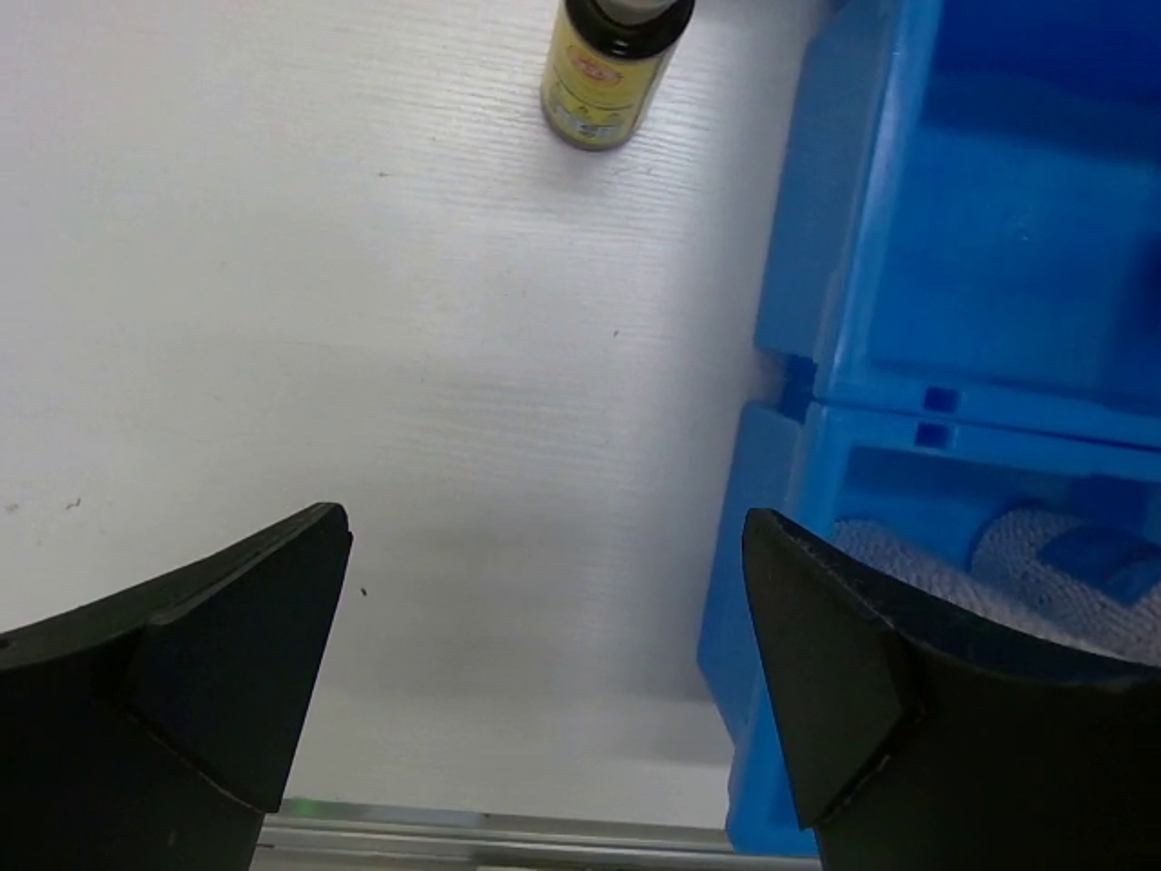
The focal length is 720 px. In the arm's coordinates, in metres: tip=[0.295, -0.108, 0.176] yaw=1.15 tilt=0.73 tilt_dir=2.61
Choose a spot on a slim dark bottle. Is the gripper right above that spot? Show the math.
Slim dark bottle: pixel (610, 49)
Spot straight below the gripper: (518, 419)
Offset right in the image: about 0.023 m
Offset up in the image: about 0.115 m
Image right, in the arm's axes = (cos(yaw), sin(yaw)) = (cos(1.15), sin(1.15)) = (0.408, 0.913)
Image up, in the arm's axes = (-sin(yaw), cos(yaw)) = (-0.913, 0.408)
Move = offset right * image right + offset up * image up = 0.023 * (0.408, 0.913) + 0.115 * (-0.913, 0.408) = (-0.096, 0.068) m
Target = tip + move = (0.295, -0.108) + (-0.096, 0.068) = (0.199, -0.040) m
Distance to move = sqrt((-0.096)^2 + 0.068^2) = 0.118 m
Lined up (within 0.02 m)? 0.118 >= 0.02, so no
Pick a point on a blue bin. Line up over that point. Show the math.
Blue bin: pixel (965, 264)
Spot straight below the gripper: (518, 419)
Offset right in the image: about 0.197 m
Offset up in the image: about 0.069 m
Image right, in the arm's axes = (cos(yaw), sin(yaw)) = (cos(1.15), sin(1.15)) = (0.408, 0.913)
Image up, in the arm's axes = (-sin(yaw), cos(yaw)) = (-0.913, 0.408)
Move = offset right * image right + offset up * image up = 0.197 * (0.408, 0.913) + 0.069 * (-0.913, 0.408) = (0.017, 0.208) m
Target = tip + move = (0.295, -0.108) + (0.017, 0.208) = (0.312, 0.100) m
Distance to move = sqrt(0.017^2 + 0.208^2) = 0.209 m
Lined up before moving (within 0.02 m)? 0.209 >= 0.02, so no
